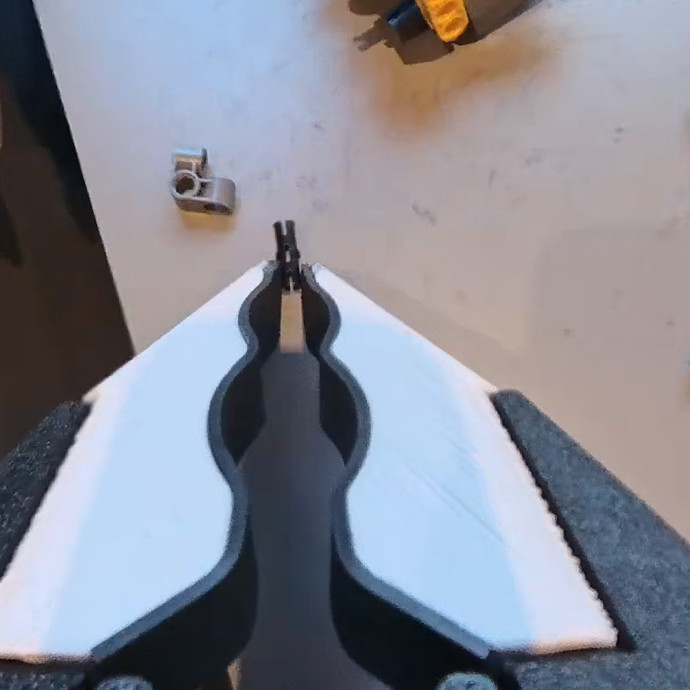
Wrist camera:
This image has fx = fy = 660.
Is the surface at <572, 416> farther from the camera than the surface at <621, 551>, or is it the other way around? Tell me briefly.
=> The surface at <572, 416> is further.
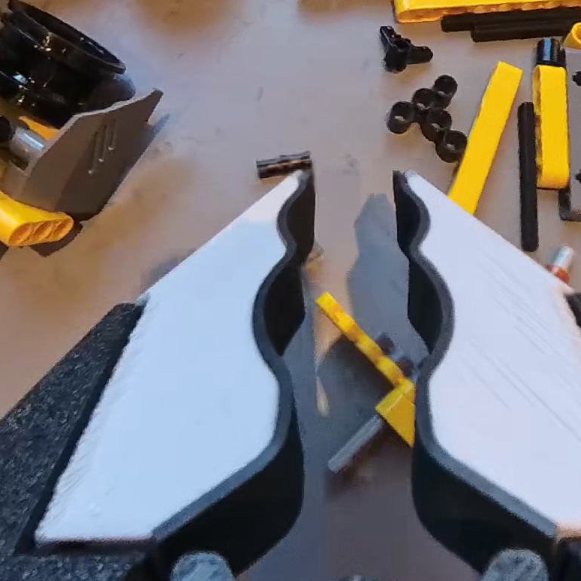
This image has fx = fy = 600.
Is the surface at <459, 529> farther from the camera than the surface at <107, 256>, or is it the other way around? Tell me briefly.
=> The surface at <107, 256> is further.
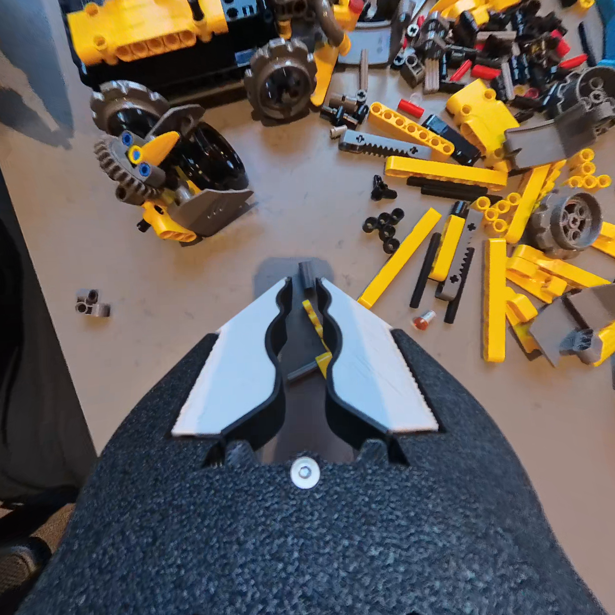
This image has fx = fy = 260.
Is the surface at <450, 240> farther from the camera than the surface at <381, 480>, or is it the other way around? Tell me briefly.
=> The surface at <450, 240> is further.
